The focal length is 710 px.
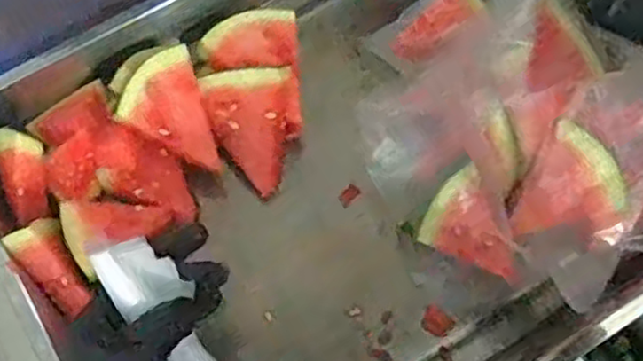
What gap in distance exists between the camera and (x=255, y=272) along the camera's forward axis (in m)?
0.53

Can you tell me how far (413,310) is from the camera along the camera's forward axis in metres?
0.52

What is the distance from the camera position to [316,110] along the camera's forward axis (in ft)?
1.86

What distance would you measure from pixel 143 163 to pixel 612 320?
1.126 ft

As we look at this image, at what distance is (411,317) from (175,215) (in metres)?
0.19

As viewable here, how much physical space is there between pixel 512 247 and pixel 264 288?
0.591 ft

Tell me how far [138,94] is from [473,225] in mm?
259

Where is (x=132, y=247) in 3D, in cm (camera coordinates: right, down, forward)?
(-10.2, 3.6, 37.5)

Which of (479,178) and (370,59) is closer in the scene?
(479,178)

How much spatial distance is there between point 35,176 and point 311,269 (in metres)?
0.21

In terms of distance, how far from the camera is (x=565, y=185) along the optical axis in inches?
20.74

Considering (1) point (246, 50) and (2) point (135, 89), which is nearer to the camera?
(2) point (135, 89)

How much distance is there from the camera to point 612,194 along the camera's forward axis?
0.53m

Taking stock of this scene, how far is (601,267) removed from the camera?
0.51m

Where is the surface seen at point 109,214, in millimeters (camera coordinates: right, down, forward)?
(-157, 25, 510)

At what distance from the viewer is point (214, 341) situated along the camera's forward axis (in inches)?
19.56

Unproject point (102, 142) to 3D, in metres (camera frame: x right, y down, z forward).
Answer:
(-0.160, -0.028, 0.503)

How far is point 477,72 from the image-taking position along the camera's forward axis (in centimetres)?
53.9

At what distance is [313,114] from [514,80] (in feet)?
0.50

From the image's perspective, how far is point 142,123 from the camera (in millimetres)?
497
